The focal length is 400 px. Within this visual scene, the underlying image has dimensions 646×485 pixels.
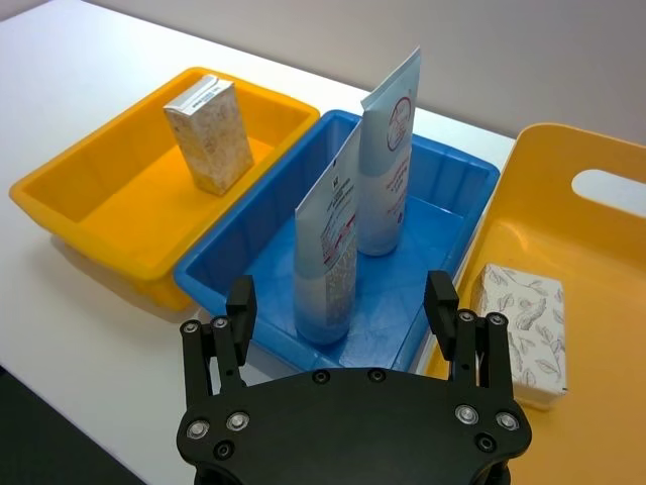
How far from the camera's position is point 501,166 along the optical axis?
45.6 cm

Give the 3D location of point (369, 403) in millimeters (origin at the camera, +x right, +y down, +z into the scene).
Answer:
(12, 45, 110)

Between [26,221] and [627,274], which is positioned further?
[26,221]

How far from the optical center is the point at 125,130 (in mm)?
399

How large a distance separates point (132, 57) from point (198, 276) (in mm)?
467

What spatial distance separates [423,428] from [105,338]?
31.5 cm

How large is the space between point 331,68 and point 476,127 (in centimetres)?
21.2

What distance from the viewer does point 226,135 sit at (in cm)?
38.4

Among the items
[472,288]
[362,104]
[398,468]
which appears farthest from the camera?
[472,288]

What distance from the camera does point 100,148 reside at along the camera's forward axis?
383 millimetres

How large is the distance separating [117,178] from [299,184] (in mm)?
194

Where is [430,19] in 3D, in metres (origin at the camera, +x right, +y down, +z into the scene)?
(0.116, -0.242, 0.431)

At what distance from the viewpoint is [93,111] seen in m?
0.518

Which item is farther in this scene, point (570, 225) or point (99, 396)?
point (570, 225)

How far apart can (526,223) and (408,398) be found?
1.070 ft

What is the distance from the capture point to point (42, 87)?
21.52 inches

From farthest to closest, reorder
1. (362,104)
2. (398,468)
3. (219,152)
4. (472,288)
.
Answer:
(219,152)
(472,288)
(362,104)
(398,468)

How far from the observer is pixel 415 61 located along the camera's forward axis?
0.254 m

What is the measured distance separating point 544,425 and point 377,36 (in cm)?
43.8

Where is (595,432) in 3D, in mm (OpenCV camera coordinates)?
(195, 139, 284)

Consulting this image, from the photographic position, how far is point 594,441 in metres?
0.282

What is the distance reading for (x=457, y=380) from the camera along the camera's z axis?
0.434 feet

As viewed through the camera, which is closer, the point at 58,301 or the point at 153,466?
the point at 153,466
